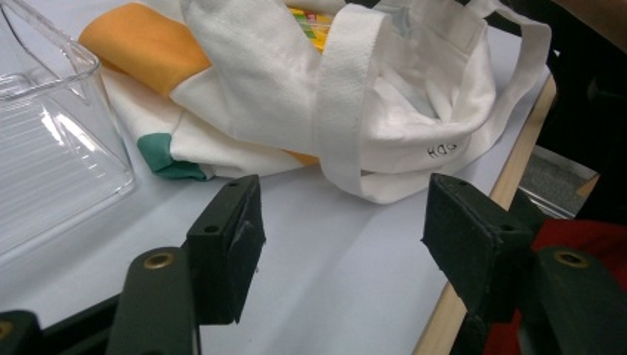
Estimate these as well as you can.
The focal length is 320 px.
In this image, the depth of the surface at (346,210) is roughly 8.1 inches.
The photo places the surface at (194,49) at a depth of 8.5 inches.
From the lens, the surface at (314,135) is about 6.6 inches away.
